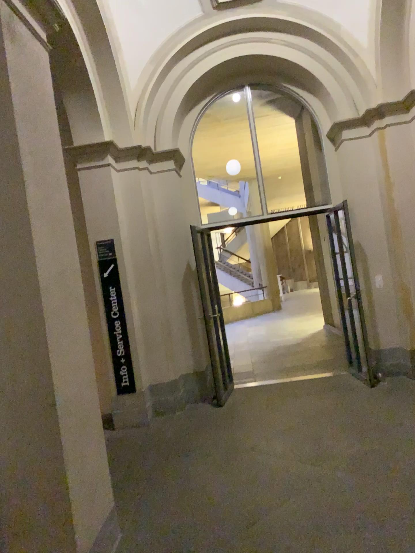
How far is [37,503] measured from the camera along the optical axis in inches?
78.9

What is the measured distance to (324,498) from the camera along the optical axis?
2.87 meters

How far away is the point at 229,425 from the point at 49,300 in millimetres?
2997

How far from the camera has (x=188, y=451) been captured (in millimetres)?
4004

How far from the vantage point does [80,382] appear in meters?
2.30

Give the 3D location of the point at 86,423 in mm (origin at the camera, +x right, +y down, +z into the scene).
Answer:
(-590, 752, 2256)

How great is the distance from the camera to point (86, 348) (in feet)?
8.20

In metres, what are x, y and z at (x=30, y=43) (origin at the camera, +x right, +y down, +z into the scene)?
(-0.90, -1.16, 2.34)

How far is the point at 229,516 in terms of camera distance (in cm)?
283

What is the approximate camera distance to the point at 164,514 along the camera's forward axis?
2957mm

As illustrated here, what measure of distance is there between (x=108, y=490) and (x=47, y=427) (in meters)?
0.69

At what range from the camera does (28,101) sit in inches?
87.8

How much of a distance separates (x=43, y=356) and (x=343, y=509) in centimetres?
198

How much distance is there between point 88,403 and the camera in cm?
230

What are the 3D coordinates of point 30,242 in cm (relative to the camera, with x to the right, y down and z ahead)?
(-78, -13, 203)

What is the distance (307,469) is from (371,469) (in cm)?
45
